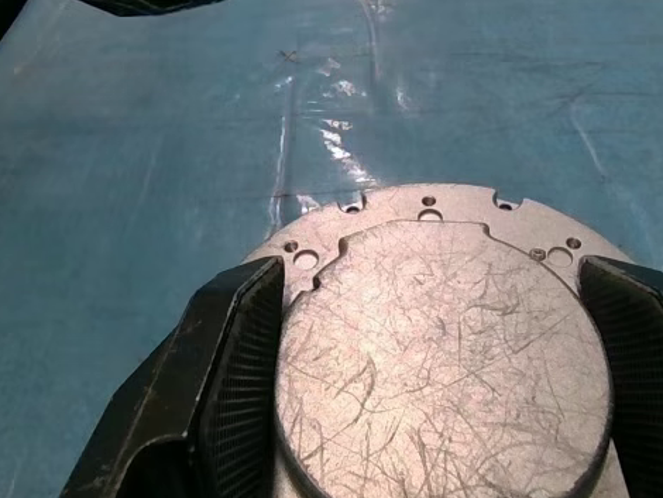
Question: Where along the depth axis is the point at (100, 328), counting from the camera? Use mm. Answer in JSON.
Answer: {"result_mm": 157}

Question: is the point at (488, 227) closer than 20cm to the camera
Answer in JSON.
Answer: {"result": true}

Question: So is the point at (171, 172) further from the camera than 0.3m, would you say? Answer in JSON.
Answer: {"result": false}

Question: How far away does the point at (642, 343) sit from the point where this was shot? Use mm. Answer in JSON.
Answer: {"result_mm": 75}

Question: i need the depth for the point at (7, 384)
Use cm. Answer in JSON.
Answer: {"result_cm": 15.0}

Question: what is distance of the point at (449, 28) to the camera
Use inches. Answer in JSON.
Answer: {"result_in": 9.1}

